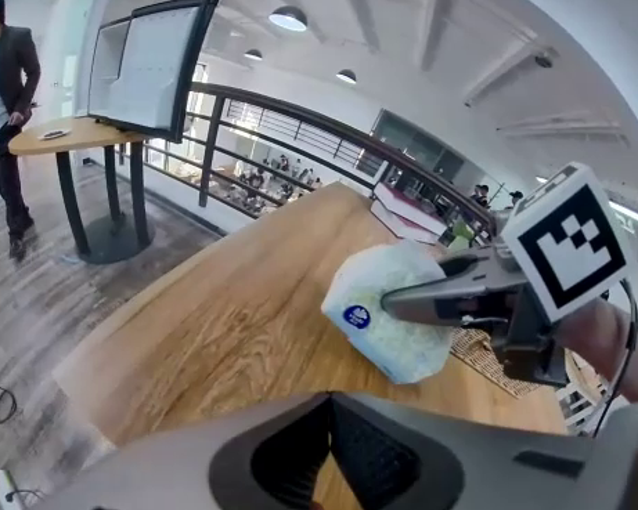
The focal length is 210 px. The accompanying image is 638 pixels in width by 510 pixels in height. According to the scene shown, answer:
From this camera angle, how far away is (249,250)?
0.322 m

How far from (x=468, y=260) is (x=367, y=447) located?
0.189 metres

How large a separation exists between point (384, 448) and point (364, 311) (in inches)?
5.38

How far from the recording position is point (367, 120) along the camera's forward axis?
5167 mm

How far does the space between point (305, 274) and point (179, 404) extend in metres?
0.239

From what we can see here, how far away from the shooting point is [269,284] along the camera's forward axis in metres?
0.281

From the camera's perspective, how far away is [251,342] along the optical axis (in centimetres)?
20.3

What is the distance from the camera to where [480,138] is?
4.315 metres

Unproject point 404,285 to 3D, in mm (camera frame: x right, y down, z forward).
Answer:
(78, 26, 179)

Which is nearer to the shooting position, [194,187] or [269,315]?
[269,315]

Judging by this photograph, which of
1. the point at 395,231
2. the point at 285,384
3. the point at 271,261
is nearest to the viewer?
the point at 285,384

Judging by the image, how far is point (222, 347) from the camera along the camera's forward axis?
7.32 inches

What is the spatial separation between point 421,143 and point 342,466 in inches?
254.00

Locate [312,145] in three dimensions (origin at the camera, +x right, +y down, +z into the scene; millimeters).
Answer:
(-207, -3025, 5583)

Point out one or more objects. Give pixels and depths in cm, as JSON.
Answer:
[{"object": "pack", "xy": [396, 350], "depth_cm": 18.7}]

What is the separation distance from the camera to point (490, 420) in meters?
0.207

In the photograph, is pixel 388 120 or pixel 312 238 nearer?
pixel 312 238

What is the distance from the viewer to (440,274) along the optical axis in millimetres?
168
